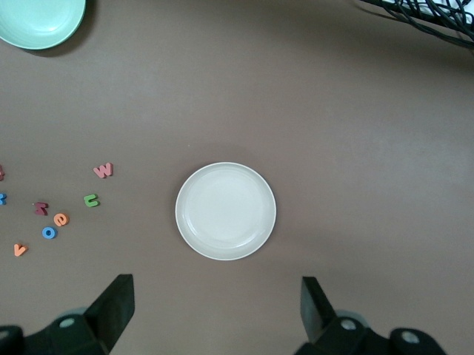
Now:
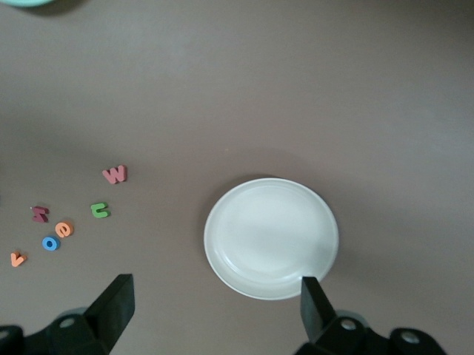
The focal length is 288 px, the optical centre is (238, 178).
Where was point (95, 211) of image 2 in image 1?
[88, 201]
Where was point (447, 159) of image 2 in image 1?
[347, 141]
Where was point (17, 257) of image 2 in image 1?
[19, 247]
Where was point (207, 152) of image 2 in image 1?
[174, 148]
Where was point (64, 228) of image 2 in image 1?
[61, 218]
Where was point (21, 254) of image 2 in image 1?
[23, 244]
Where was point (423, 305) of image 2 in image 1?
[348, 255]
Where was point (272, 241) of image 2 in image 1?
[229, 213]
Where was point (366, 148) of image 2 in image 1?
[290, 137]
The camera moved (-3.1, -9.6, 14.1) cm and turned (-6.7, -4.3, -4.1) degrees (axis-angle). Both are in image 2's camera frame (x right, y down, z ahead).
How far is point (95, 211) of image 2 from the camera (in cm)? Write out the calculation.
In image 1: (88, 201)
Lens distortion: small
Without the rotation = (88, 201) rotated by (6.7, 4.3, 4.1) degrees = (115, 157)
Parallax in y = 157 − 211 = -54 px
Pixels from centre = 157 − 178 = -21 px
Depth = (focal length × move down − pixels from centre × move ahead) / parallax = (288 × (-9.6) − (-21) × 14.1) / (-54) = (-2764.8 − (-296.1)) / (-54) = -2468.7 / (-54) = 45.7 cm
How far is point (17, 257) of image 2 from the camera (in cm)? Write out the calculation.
In image 1: (19, 247)
Lens distortion: small
Without the rotation = (19, 247) rotated by (6.7, 4.3, 4.1) degrees = (52, 196)
Parallax in y = 196 − 257 = -61 px
Pixels from centre = 196 − 178 = 18 px
Depth = (focal length × move down − pixels from centre × move ahead) / parallax = (288 × (-9.6) − 18 × 14.1) / (-61) = (-2764.8 − 253.8) / (-61) = -3018.6 / (-61) = 49.5 cm
